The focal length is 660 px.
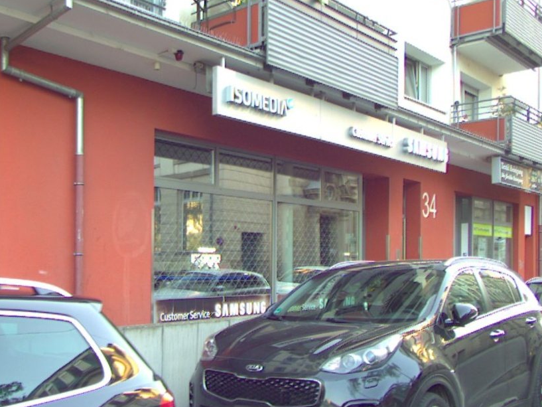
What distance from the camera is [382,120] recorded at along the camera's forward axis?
40.6ft

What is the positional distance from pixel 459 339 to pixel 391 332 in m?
0.73

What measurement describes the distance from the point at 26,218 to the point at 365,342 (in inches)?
181

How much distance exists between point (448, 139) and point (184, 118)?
25.6 ft

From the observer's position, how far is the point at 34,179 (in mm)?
7611

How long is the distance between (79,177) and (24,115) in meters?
1.02

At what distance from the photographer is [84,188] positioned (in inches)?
315

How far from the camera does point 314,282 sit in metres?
6.44

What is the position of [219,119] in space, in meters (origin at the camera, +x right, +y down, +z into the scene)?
(-0.82, -1.27, 10.56)

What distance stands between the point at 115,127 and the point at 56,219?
1.56m

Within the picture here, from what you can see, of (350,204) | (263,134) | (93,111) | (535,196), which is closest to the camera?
(93,111)

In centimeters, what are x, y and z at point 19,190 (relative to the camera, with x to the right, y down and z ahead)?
(-295, -17, 743)

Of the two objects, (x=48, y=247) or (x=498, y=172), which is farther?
(x=498, y=172)

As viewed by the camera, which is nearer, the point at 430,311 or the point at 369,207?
the point at 430,311

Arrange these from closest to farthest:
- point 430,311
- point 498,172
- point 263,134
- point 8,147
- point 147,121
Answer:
point 430,311, point 8,147, point 147,121, point 263,134, point 498,172

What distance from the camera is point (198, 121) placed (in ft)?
33.2

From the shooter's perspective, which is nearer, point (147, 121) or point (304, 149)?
point (147, 121)

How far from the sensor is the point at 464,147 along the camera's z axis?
665 inches

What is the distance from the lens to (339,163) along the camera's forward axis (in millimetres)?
13829

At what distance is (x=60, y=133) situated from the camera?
26.2 feet

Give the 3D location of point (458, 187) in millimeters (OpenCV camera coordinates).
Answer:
(4671, -350, 18674)

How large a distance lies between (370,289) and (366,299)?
11cm

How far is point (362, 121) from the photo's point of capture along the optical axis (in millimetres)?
11860
